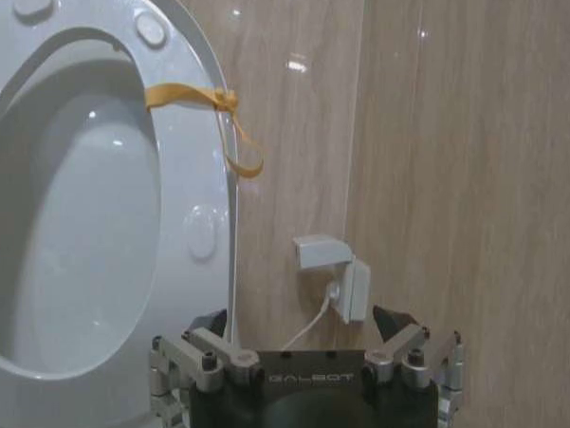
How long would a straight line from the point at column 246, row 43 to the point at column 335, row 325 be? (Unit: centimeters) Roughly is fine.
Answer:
Approximately 54 cm.
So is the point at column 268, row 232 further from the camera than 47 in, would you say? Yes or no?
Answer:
no
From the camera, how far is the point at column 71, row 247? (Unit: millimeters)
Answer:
I'd say 402 mm.
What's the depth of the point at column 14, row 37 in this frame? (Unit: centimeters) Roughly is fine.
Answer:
Roughly 36 cm.
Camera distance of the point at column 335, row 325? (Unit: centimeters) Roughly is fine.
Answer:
About 71 cm.
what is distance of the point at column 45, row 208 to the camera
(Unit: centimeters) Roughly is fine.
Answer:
The camera is 40 cm from the point at column 45, row 208.
